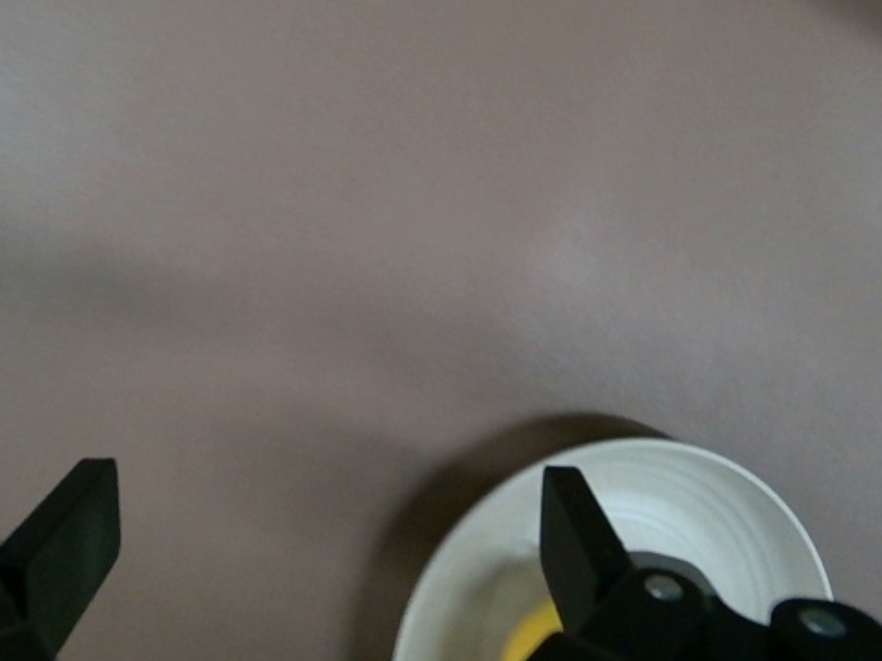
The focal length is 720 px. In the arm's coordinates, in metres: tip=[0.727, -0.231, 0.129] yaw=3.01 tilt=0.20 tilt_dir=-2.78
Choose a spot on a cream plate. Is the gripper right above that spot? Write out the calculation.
Cream plate: pixel (703, 519)
Spot straight below the gripper: (295, 384)
Offset right in the picture ≈ 0.171 m
Offset up in the picture ≈ -0.065 m
Picture right, in the arm's axes = (cos(yaw), sin(yaw)) = (cos(3.01), sin(3.01)) = (-0.991, 0.131)
Picture up, in the arm's axes = (-sin(yaw), cos(yaw)) = (-0.131, -0.991)
Move = offset right × picture right + offset up × picture up = 0.171 × (-0.991, 0.131) + (-0.065) × (-0.131, -0.991) = (-0.161, 0.087) m
Goal = tip + move = (0.727, -0.231) + (-0.161, 0.087) = (0.566, -0.144) m
Length of the move = √((-0.161)² + 0.087²) = 0.183 m
Lined up (within 0.02 m)? 0.183 ≥ 0.02, so no
